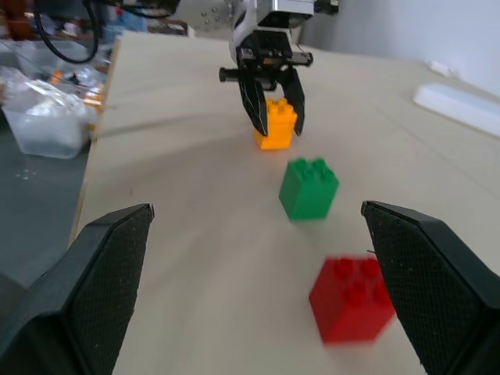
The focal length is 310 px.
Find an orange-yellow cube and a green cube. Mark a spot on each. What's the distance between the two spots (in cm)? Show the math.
Orange-yellow cube: at (275, 123), depth ≈ 30.6 cm
Green cube: at (308, 188), depth ≈ 22.4 cm
Difference across the image ≈ 6.6 cm
Depth difference = 30.6 - 22.4 = 8.2 cm
Total distance = sqrt(difference across the image^2 + depth difference^2) = sqrt(6.6^2 + 8.2^2) = 10.5 cm
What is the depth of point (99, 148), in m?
0.287
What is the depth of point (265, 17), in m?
0.271
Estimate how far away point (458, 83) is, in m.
0.750
